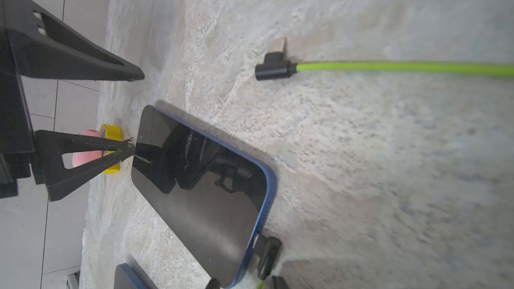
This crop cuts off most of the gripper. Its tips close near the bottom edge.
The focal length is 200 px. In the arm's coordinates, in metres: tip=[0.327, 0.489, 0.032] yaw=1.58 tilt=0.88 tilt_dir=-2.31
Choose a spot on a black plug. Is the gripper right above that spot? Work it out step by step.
Black plug: at (266, 254)
Spot straight below the gripper: (255, 287)
Error right in the picture ≈ 0.003 m
Error up in the picture ≈ 0.014 m
Picture right, in the arm's axes = (cos(yaw), sin(yaw)) = (cos(1.58), sin(1.58)) = (-0.009, 1.000)
Picture up, in the arm's axes = (-sin(yaw), cos(yaw)) = (-1.000, -0.009)
Move = error right · picture right + error up · picture up = 0.003 · (-0.009, 1.000) + 0.014 · (-1.000, -0.009) = (-0.014, 0.003) m
Target = tip + move = (0.327, 0.489) + (-0.014, 0.003) = (0.313, 0.492) m
Distance to move = √((-0.014)² + 0.003²) = 0.014 m
Lined up (within 0.02 m)? 0.014 < 0.02, so yes
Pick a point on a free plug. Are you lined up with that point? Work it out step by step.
Free plug: at (273, 67)
Spot straight below the gripper: (255, 287)
Error right in the picture ≈ 0.011 m
Error up in the picture ≈ 0.098 m
Picture right, in the arm's axes = (cos(yaw), sin(yaw)) = (cos(1.58), sin(1.58)) = (-0.009, 1.000)
Picture up, in the arm's axes = (-sin(yaw), cos(yaw)) = (-1.000, -0.009)
Move = error right · picture right + error up · picture up = 0.011 · (-0.009, 1.000) + 0.098 · (-1.000, -0.009) = (-0.098, 0.010) m
Target = tip + move = (0.327, 0.489) + (-0.098, 0.010) = (0.229, 0.499) m
Distance to move = √((-0.098)² + 0.010²) = 0.099 m
Lined up (within 0.02 m)? 0.099 ≥ 0.02, so no
